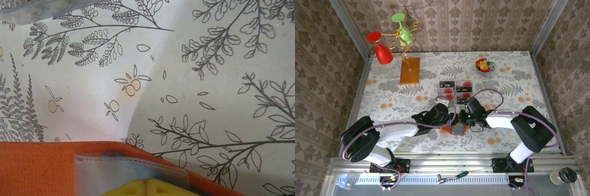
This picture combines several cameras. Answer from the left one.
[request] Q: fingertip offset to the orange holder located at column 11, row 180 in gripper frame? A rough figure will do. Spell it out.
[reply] left by six centimetres, then up by zero centimetres, then forward by one centimetre
